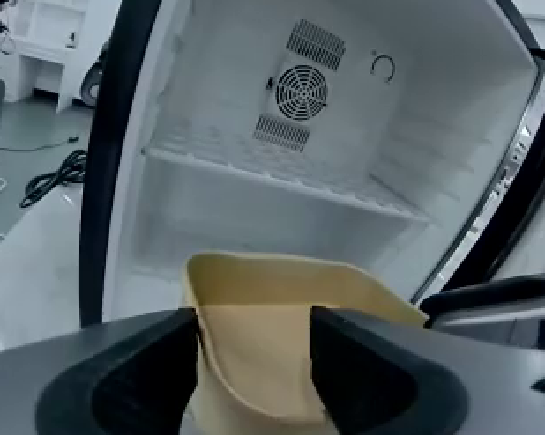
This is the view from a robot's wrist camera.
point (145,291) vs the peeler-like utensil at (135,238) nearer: No peeler-like utensil visible.
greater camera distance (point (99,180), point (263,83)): Point (263,83).
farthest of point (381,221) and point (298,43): Point (381,221).
